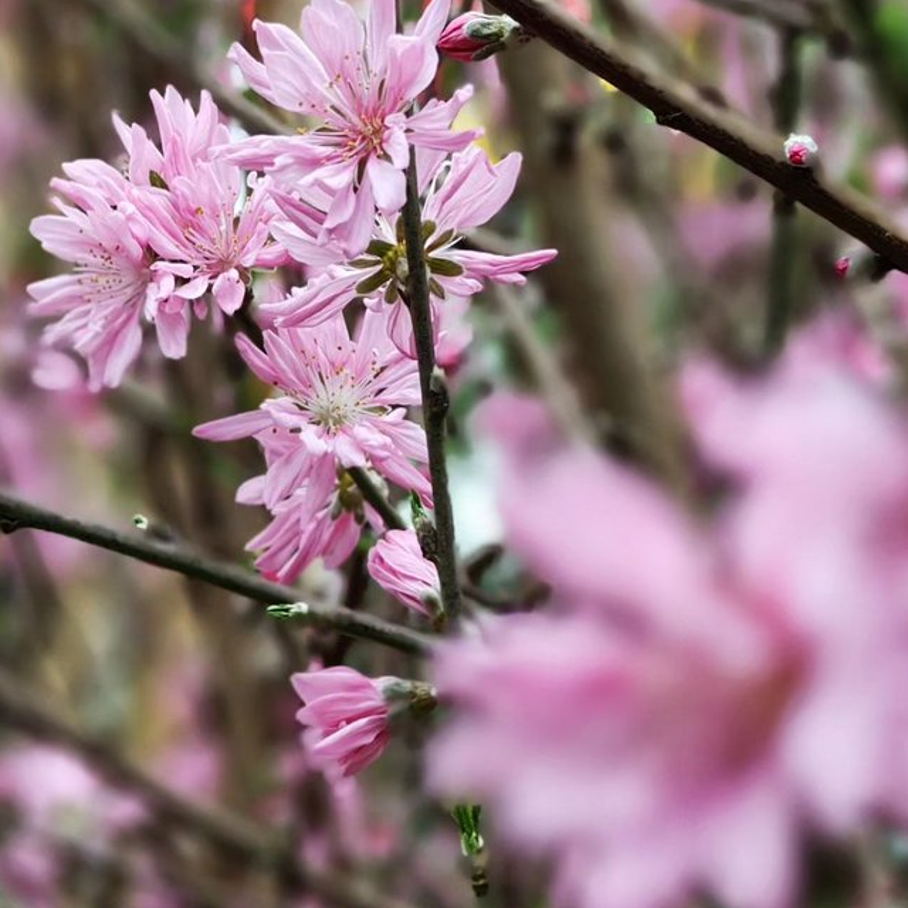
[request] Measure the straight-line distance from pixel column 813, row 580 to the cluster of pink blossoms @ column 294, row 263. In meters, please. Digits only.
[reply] 0.140
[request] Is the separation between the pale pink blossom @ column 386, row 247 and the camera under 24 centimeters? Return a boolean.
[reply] False
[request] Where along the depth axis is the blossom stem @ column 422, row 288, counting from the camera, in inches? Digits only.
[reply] 13.2
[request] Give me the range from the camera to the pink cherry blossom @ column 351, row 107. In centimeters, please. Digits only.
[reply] 34.6
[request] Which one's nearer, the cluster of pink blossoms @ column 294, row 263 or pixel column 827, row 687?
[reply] pixel column 827, row 687
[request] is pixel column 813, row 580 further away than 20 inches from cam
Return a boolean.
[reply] False
